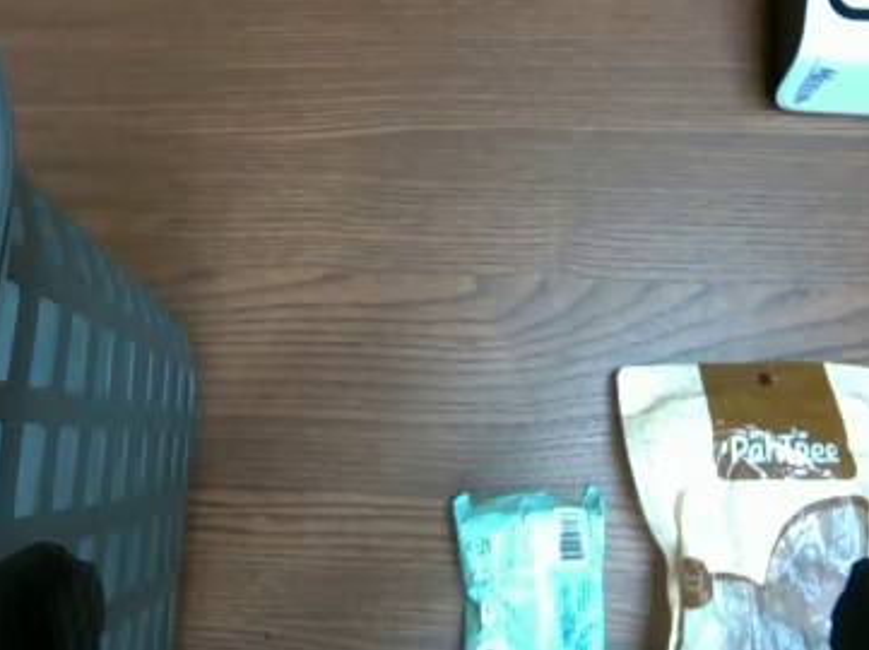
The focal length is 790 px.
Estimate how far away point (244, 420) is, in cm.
42.7
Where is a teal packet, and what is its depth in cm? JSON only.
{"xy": [530, 538], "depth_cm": 39.3}
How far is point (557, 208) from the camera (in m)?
0.447
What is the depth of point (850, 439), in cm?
39.6
